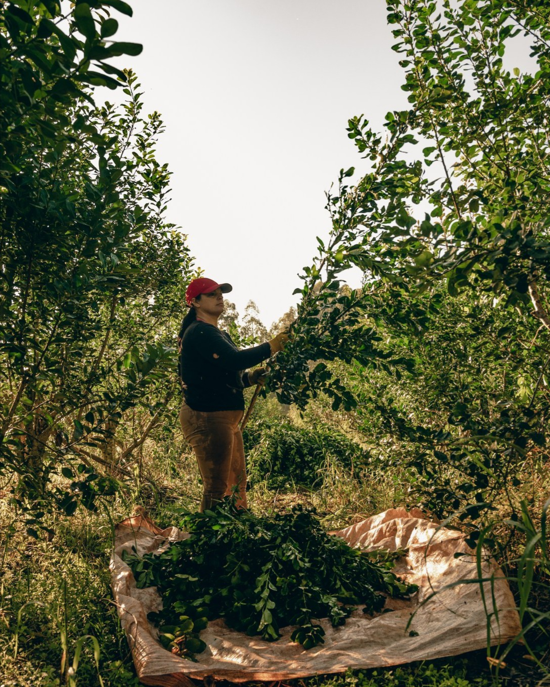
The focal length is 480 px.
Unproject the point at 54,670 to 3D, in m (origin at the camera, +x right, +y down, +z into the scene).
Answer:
(-1.07, 1.58, 2.29)

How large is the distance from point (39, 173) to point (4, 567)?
8.76ft

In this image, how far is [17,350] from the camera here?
7.06ft

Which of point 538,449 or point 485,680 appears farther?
point 538,449

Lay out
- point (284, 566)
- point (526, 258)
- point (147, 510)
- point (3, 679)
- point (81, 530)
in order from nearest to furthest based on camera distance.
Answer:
point (526, 258) → point (3, 679) → point (284, 566) → point (81, 530) → point (147, 510)

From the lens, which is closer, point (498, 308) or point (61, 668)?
point (61, 668)

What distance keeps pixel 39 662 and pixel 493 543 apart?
94.9 inches

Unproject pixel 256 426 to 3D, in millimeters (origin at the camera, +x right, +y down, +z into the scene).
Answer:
(-328, 1487, 8469)

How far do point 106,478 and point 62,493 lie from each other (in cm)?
24

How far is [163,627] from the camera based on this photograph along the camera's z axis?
265 centimetres

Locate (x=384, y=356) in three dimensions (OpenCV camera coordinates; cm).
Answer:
(60, 7, 262)

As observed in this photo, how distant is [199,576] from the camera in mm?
3100

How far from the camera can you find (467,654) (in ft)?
8.00

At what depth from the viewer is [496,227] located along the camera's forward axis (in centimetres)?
178

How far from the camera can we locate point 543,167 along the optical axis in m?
3.10

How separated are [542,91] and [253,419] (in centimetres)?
730

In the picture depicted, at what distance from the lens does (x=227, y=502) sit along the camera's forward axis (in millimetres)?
3416

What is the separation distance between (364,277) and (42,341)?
2094 mm

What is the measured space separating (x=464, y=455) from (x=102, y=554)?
116 inches

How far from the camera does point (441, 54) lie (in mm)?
3070

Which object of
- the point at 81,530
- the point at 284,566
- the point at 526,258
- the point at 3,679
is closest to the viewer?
the point at 526,258

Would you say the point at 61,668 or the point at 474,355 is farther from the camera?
the point at 474,355

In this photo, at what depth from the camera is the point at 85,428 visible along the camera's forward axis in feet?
7.93
